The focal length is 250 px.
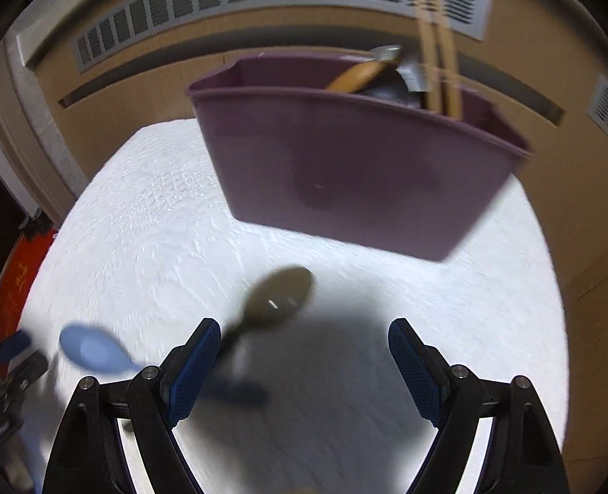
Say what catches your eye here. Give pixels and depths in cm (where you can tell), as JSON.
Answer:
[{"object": "bin chopsticks", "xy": [448, 58]}, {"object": "purple bin", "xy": [346, 169], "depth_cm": 12.3}, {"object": "dark spoon", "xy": [281, 297], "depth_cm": 14.2}]

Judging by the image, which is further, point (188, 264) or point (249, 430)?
point (188, 264)

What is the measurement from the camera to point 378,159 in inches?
4.39

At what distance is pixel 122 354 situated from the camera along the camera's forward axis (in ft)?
0.365

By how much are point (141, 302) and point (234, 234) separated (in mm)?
83

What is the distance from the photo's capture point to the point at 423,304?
0.138 meters

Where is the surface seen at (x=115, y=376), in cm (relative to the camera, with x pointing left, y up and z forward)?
(11.6, -7.8, 10.3)

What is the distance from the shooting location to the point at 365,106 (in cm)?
9.0

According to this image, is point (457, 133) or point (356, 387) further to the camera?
point (356, 387)

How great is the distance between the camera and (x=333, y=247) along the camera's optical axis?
16.3cm

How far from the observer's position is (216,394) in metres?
0.110

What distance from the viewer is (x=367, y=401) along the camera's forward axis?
0.108m

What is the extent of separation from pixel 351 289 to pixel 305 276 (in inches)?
1.15

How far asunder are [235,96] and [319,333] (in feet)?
0.424

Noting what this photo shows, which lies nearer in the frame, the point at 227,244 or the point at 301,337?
the point at 301,337

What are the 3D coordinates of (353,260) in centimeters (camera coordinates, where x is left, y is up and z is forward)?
(-3.2, -0.9, 15.8)

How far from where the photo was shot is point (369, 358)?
0.398 ft

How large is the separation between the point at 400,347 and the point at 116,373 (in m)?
0.159
